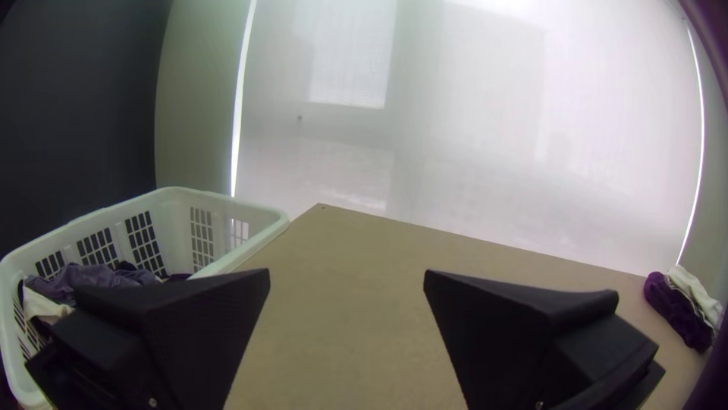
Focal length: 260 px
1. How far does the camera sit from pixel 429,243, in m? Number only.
0.415
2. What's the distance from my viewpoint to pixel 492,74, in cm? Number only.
51.5
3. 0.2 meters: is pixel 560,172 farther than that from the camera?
yes
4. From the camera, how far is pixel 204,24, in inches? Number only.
27.8
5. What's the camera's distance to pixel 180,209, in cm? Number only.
58.5
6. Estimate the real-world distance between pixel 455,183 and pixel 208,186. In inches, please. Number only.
33.1
